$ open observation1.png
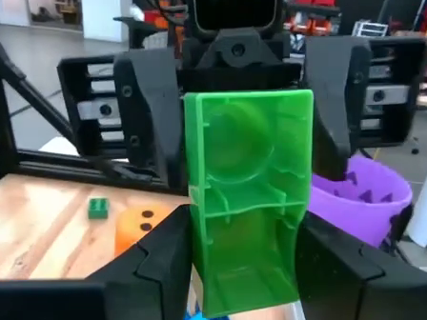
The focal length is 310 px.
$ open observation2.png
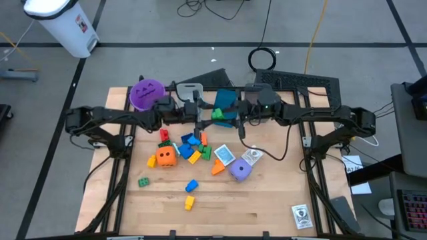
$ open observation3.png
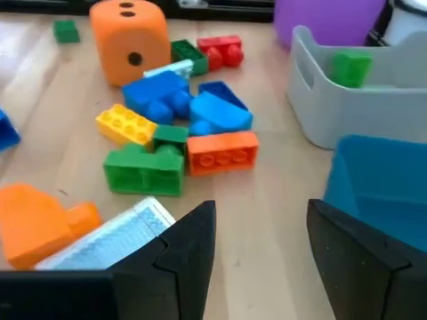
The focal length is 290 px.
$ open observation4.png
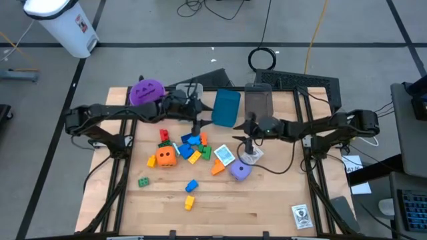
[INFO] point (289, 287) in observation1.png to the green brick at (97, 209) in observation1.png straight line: 47.4 cm.
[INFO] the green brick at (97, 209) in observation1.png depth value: 51.6 cm.
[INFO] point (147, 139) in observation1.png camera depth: 15.9 cm.
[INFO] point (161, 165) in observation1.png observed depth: 10.9 cm.
